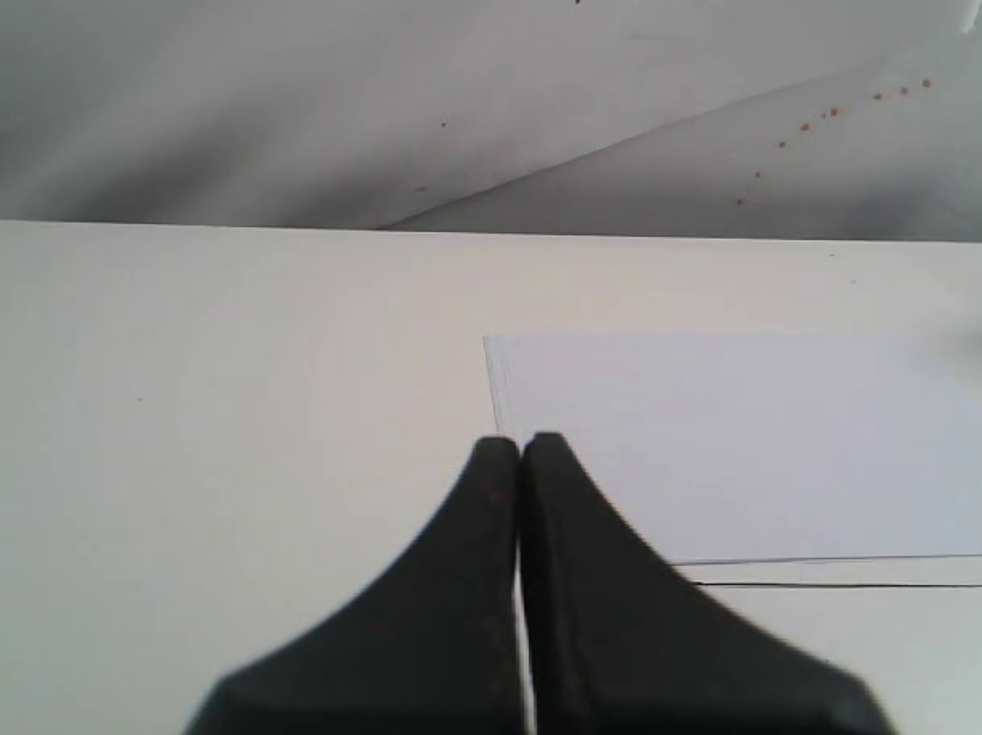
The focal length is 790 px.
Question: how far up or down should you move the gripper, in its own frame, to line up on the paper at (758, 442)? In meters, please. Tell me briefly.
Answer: You'd move 0.162 m down.

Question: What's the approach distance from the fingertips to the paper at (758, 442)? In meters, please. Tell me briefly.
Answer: 0.308 m.

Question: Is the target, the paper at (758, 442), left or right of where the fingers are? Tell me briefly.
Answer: Hmm, right.

